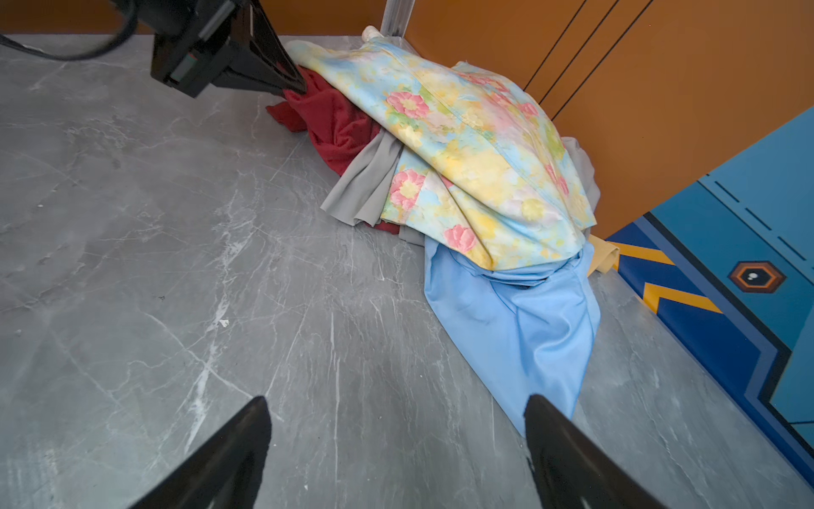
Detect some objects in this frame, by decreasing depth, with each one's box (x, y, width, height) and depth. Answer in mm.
1. gray cloth: [561, 137, 39, 73]; 422 mm
2. beige cloth: [588, 235, 32, 40]; 402 mm
3. gray cloth: [399, 225, 25, 21]; 344 mm
4. gray cloth: [321, 128, 83, 98]; 328 mm
5. dark red cloth: [267, 67, 113, 109]; 320 mm
6. light blue cloth: [425, 236, 175, 200]; 319 mm
7. yellow floral cloth: [287, 38, 309, 232]; 290 mm

